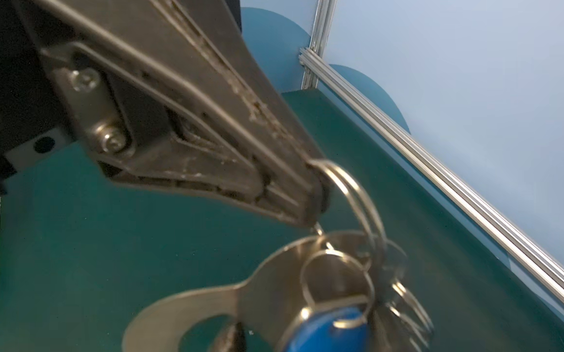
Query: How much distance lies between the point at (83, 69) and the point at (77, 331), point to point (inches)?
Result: The distance is about 17.3 inches.
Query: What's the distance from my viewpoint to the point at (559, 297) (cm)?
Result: About 47.7 centimeters from the camera.
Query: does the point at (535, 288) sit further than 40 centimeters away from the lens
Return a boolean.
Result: True
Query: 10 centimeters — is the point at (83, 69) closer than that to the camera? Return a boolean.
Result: True
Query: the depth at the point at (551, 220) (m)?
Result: It's roughly 0.511 meters from the lens.
